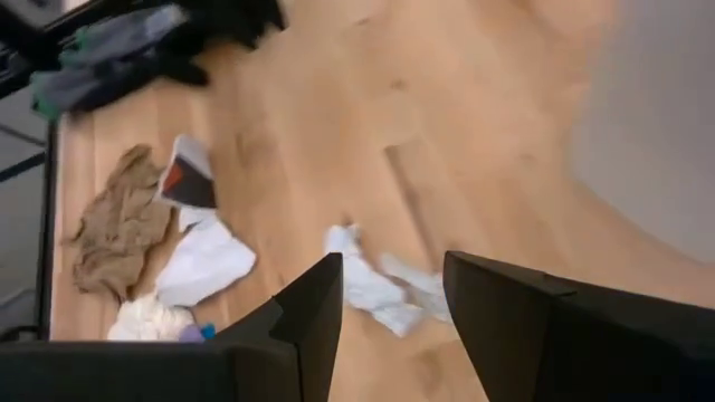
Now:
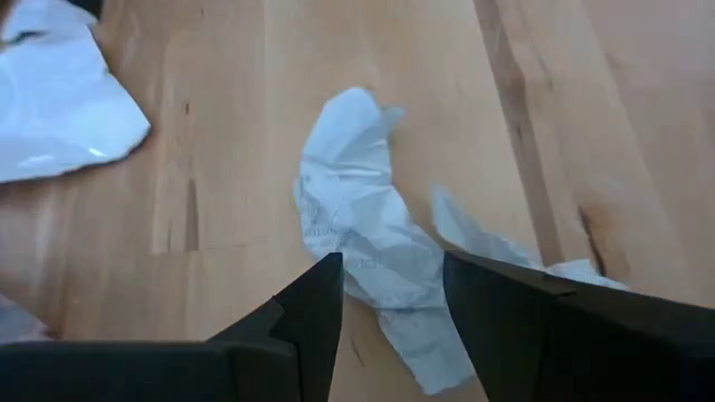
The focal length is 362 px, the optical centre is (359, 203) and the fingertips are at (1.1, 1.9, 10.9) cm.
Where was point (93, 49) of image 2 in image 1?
[222, 227]
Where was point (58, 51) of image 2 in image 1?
[208, 231]
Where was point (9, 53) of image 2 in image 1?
[187, 237]
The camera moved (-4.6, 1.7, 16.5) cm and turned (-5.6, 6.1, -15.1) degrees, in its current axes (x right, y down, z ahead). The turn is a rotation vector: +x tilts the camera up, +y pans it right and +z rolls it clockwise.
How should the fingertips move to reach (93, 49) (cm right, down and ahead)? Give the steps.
In image 1: (222, 227)
Lens distortion: small
Without the rotation = (222, 227) rotated by (5.6, -6.1, 15.1) degrees = (179, 149)
Shift in y = 149 − 49 = 100 px
Pixels from centre = 149 − 203 = -54 px
Depth = (focal length × move down − pixels from centre × move ahead) / shift = (362 × 1.7 − (-54) × 16.5) / 100 = (615.4 − (-891)) / 100 = 1506.4 / 100 = 15.1 cm
Right of the camera = (x − centre x) × depth / focal length = (93 − 359) × 15.1 / 362 = -11.1 cm
Down from the camera = (y − centre y) × depth / focal length = (49 − 203) × 15.1 / 362 = -6.4 cm
Offset = (right, down, depth) − fingertips = (-11.1, -6.4, 15.1) − (1.1, 1.9, 10.9) = (-12.2, -8.3, 4.2) cm
Would the fingertips close on that exact spot? no
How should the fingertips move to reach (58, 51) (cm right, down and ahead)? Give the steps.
In image 1: (208, 231)
Lens distortion: small
Without the rotation = (208, 231) rotated by (5.6, -6.1, 15.1) degrees = (163, 149)
Shift in x = 163 − 58 = 105 px
Pixels from centre = 163 − 359 = -196 px
Depth = (focal length × move right − pixels from centre × move ahead) / shift = (362 × (-4.6) − (-196) × 16.5) / 105 = (-1665.2 − (-3234)) / 105 = 1568.8 / 105 = 14.9 cm
Right of the camera = (x − centre x) × depth / focal length = (58 − 359) × 14.9 / 362 = -12.4 cm
Down from the camera = (y − centre y) × depth / focal length = (51 − 203) × 14.9 / 362 = -6.3 cm
Offset = (right, down, depth) − fingertips = (-12.4, -6.3, 14.9) − (1.1, 1.9, 10.9) = (-13.5, -8.2, 4.0) cm
Would the fingertips close on that exact spot? no
